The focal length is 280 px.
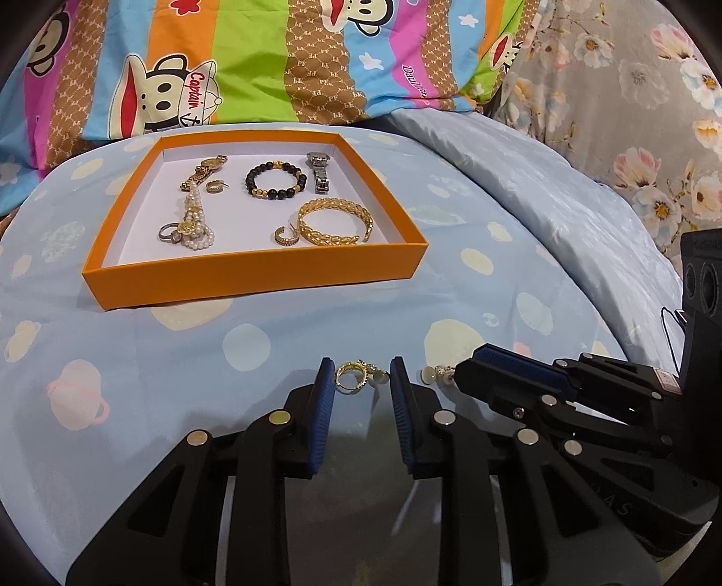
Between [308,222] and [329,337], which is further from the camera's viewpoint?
[308,222]

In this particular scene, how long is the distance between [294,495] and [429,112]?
664 millimetres

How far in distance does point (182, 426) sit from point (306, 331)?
81mm

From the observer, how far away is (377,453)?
11.1 centimetres

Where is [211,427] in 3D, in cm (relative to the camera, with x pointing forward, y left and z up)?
(10.0, 6.5, -5.9)

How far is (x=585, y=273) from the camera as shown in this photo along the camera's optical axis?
263mm

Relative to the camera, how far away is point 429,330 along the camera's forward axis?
0.544ft

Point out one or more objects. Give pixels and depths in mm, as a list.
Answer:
- orange box (253, 275): 138 mm
- gold earring (353, 375): 135 mm

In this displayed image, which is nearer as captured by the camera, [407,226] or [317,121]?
[407,226]

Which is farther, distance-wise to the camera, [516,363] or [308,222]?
[308,222]

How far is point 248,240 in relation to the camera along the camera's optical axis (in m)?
0.178

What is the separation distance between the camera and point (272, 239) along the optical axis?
184 millimetres

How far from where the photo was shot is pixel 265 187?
225mm

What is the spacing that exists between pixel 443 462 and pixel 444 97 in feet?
2.697

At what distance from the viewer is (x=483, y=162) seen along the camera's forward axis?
1.207 ft

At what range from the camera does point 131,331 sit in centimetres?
11.2

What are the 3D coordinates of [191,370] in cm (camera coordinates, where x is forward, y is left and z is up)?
(11.3, 8.1, -3.7)

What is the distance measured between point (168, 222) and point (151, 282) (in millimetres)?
82
